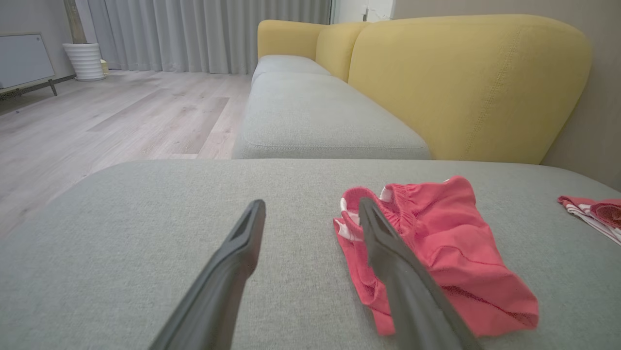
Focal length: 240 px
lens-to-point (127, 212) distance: 11.3 in.
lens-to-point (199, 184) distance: 13.8 in.
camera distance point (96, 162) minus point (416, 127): 10.6 in.
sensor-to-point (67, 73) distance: 93.4 in.
